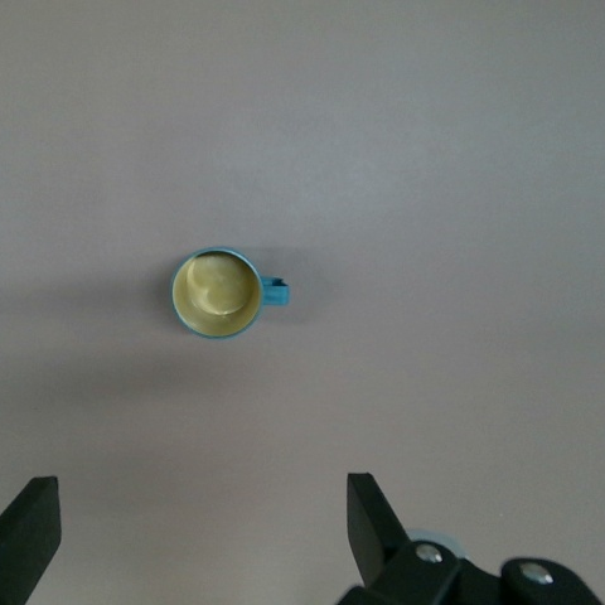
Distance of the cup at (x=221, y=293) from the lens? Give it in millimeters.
It's roughly 523 mm from the lens.
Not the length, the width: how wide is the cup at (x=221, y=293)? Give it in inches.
About 3.7 in, judging by the image.
